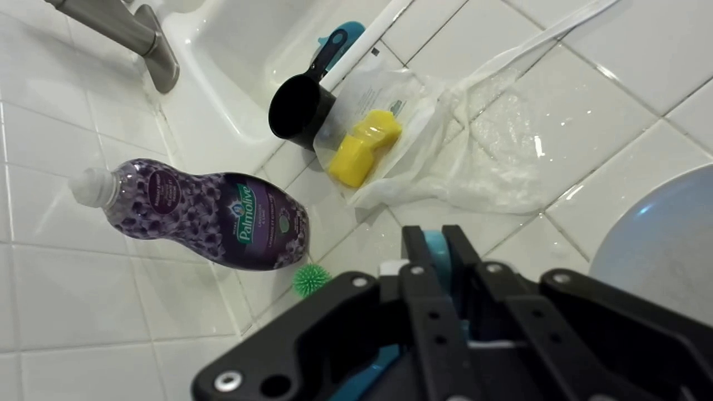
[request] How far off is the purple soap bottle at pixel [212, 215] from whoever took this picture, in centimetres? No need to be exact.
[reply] 37 centimetres
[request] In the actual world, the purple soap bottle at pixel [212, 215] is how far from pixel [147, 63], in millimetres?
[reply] 555 millimetres
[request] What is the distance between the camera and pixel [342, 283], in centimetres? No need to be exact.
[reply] 12 centimetres
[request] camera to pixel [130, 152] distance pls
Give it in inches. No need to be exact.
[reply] 24 inches
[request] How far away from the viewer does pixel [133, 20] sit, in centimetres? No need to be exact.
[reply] 72 centimetres
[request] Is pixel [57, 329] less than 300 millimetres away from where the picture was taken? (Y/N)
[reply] N
